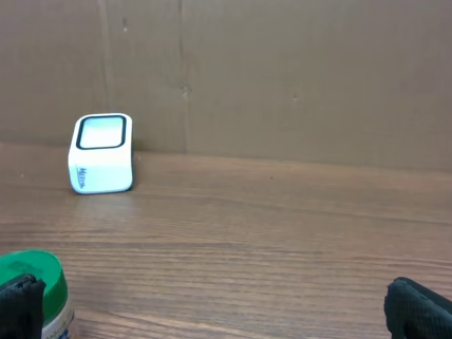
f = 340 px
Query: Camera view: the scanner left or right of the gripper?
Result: left
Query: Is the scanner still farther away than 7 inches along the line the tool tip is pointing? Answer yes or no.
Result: yes
